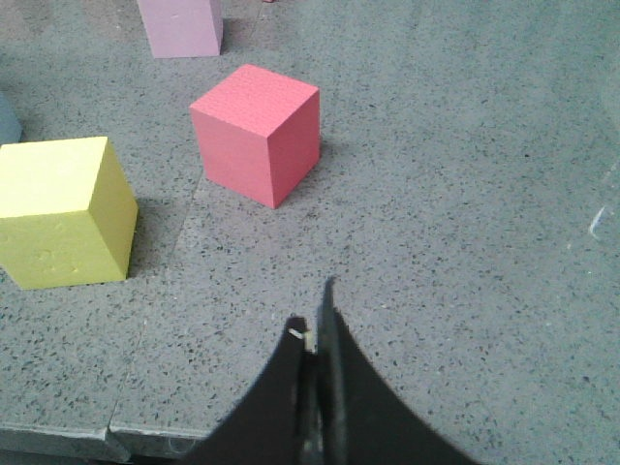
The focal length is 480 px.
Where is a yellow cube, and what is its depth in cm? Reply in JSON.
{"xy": [68, 202], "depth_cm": 24.4}
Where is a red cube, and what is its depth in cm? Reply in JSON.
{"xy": [255, 121], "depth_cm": 28.8}
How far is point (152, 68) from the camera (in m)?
0.447
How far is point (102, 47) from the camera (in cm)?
47.4
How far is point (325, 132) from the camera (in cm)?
37.9
